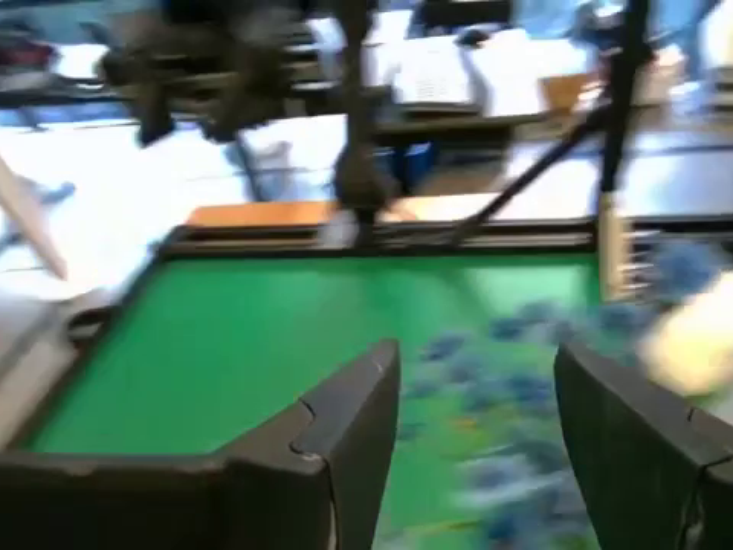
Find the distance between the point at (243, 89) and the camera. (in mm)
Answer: I'd say 349 mm.
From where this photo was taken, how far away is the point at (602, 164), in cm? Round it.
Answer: The point at (602, 164) sits about 63 cm away.
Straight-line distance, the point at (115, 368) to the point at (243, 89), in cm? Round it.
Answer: About 50 cm apart.
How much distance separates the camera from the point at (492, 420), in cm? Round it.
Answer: Depth: 54 cm.
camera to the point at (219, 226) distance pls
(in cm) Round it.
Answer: I'd estimate 91 cm.
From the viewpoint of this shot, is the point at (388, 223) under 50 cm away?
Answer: no
